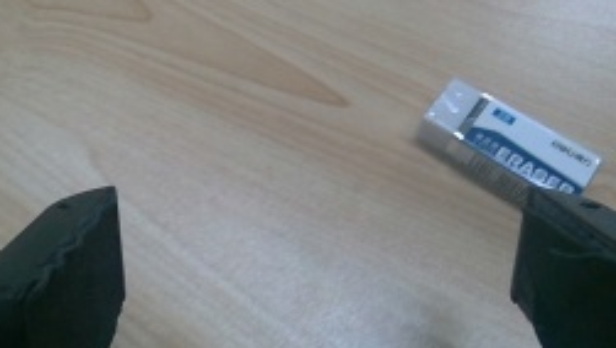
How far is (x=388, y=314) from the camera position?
130 millimetres

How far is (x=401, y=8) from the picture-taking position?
0.18m

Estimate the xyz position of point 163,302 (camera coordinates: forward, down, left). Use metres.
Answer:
(0.129, 0.032, 0.036)

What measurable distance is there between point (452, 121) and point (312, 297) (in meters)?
0.06

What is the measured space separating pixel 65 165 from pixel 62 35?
50 mm

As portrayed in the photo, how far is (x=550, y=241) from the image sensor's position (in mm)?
87

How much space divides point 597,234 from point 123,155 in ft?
0.39

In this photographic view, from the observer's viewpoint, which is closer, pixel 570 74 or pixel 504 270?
pixel 504 270

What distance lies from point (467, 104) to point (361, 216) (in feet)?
0.14

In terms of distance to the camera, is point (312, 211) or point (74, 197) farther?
point (312, 211)

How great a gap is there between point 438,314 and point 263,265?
0.04 meters

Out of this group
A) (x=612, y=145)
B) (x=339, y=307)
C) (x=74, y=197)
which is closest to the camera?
(x=74, y=197)

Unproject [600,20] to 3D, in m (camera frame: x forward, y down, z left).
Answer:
(0.177, -0.049, -0.093)

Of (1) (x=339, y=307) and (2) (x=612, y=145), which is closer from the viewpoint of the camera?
(1) (x=339, y=307)

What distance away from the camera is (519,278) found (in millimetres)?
96

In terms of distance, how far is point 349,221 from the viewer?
14.1cm

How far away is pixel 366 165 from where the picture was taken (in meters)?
0.15

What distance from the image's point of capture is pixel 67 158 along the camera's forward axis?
5.83 inches

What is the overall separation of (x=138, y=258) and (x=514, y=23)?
0.447ft

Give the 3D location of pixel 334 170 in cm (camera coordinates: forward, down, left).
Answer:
(14.9, -0.1, -0.7)

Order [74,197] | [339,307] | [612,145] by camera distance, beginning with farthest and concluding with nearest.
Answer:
[612,145] > [339,307] > [74,197]

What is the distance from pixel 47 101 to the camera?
157 millimetres

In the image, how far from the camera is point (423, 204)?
14.4cm
